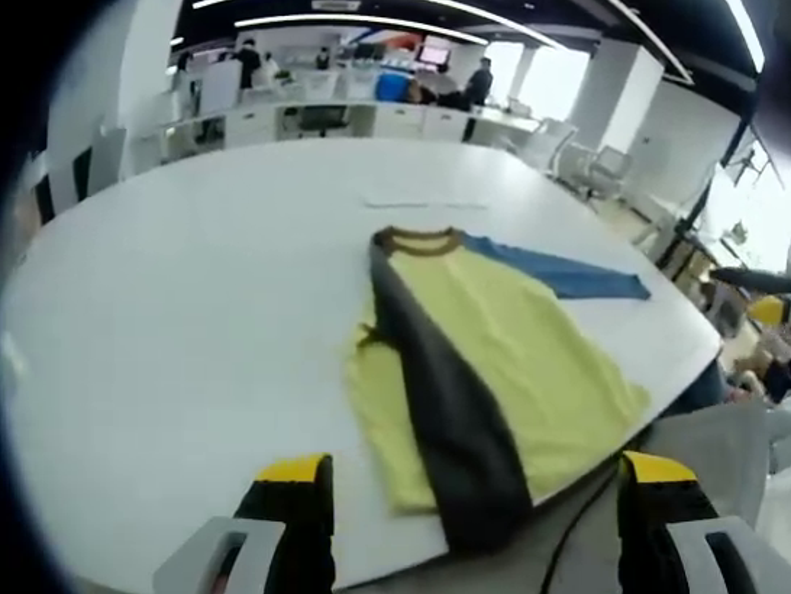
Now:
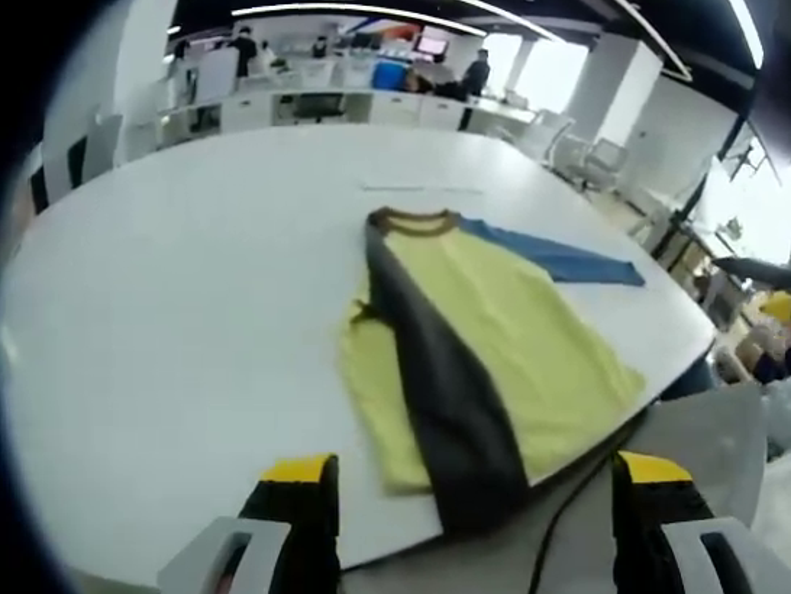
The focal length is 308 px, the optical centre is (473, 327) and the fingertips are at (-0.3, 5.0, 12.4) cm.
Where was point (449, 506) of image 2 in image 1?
[454, 526]
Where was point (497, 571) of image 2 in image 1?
[504, 587]
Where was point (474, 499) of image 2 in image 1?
[479, 519]
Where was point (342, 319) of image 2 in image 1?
[348, 342]
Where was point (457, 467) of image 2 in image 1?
[462, 489]
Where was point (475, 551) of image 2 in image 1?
[482, 568]
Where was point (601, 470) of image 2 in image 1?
[607, 487]
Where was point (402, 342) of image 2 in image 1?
[407, 365]
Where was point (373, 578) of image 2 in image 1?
out of view
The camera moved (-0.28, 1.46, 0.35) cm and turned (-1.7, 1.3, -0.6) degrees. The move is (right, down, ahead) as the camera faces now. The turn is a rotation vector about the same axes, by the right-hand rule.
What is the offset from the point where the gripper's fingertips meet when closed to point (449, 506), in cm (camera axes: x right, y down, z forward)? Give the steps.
Same point in image 1: (454, 526)
Lens distortion: too large to triangulate
Depth ≈ 21.6 cm
Right of the camera ≈ -1.9 cm
Down from the camera ≈ 14.3 cm
Offset = (right, down, depth) - fingertips = (-1.9, 14.3, 21.6) - (-0.3, 5.0, 12.4) = (-1.6, 9.3, 9.2) cm
Between the fingers? no
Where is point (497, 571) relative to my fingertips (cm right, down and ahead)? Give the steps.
Same point in image 1: (504, 587)
Lens distortion: too large to triangulate
Depth ≈ 19.2 cm
Right of the camera ≈ 2.0 cm
Down from the camera ≈ 19.9 cm
Offset = (right, down, depth) - fingertips = (2.0, 19.9, 19.2) - (-0.3, 5.0, 12.4) = (2.3, 14.9, 6.8) cm
Between the fingers? no
